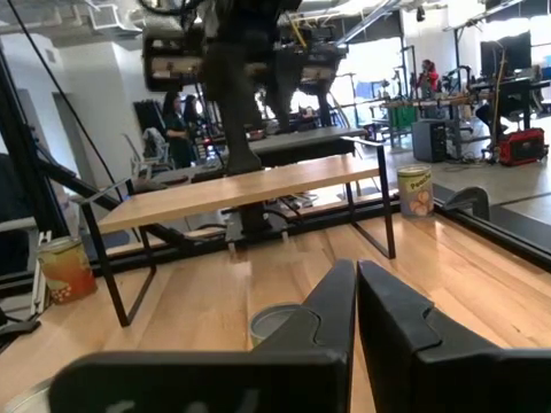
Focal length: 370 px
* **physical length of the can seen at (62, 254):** 0.105 m.
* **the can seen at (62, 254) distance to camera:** 0.600 m.
